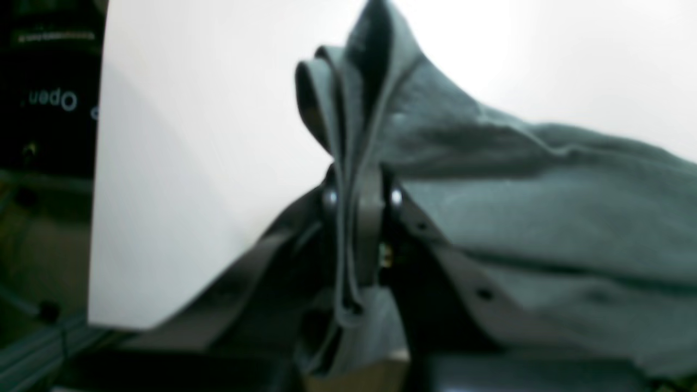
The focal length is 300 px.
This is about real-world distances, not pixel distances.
The spot at (263, 138) lies at a distance from the spot at (113, 184) of about 11.6 centimetres.
The z-distance from the camera to the spot at (263, 138) is 21.3 centimetres.
The estimated depth of the spot at (601, 29) from the camera is 20.2 centimetres.
